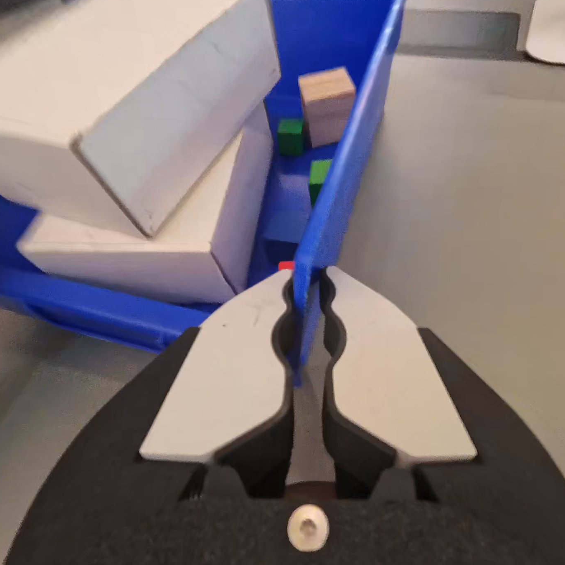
Q1. Guess how far pixel (289, 483) is from the lens. [cm] Round it.
A1. 15 centimetres

Q2. Is it pixel (391, 93) or pixel (92, 101) that's farther from the camera?
A2. pixel (391, 93)

Q3. Estimate how far from the lens pixel (332, 479) is. [cm] Round it.
A3. 15 centimetres

Q4. What's the z-distance of pixel (437, 124) from the camera, in cm? Round it.
A4. 28 centimetres

